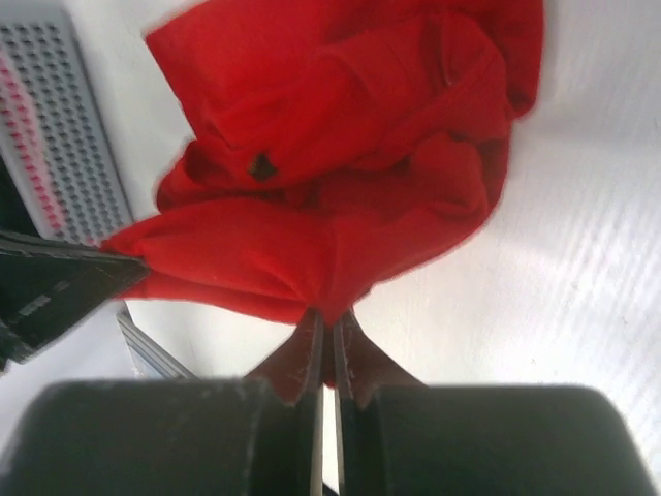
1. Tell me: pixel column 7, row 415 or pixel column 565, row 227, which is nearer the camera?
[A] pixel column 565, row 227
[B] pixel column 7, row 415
[A]
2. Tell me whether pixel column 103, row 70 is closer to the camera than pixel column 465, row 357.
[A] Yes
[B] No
[B]
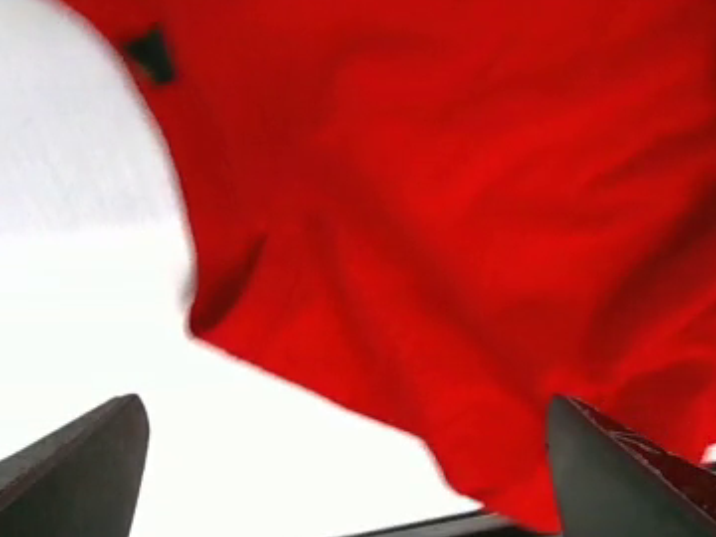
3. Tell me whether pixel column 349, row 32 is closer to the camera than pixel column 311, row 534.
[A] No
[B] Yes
[B]
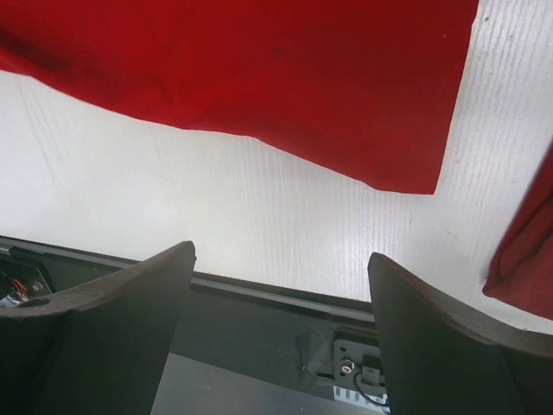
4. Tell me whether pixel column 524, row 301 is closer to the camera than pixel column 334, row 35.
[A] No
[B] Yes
[A]
